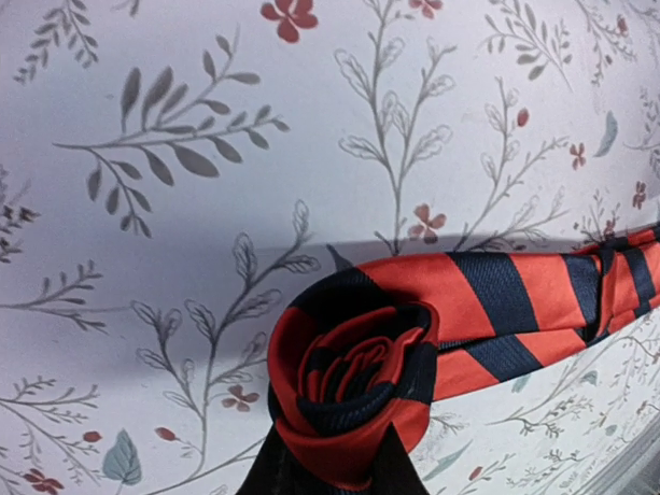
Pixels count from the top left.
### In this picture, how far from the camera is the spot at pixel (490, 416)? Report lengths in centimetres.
around 15.6 centimetres

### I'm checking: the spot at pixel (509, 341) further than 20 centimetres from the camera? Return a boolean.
false

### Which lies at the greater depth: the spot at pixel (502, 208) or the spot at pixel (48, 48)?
the spot at pixel (502, 208)

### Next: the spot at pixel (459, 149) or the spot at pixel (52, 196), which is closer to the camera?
the spot at pixel (52, 196)

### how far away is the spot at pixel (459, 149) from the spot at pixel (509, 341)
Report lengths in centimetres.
around 7.6 centimetres

